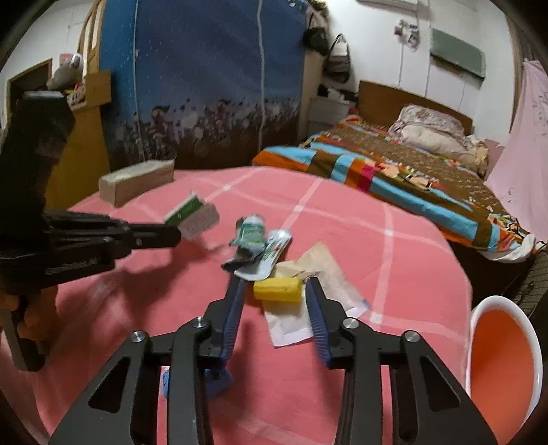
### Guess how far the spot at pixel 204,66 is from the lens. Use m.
0.676 m

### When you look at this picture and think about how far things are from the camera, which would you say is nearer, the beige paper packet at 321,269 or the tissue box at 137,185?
the beige paper packet

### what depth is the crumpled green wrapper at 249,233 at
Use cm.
16.5 cm

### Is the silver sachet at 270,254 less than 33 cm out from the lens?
yep

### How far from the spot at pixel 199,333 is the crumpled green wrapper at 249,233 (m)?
0.102 m

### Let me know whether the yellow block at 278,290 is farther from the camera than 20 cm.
nope

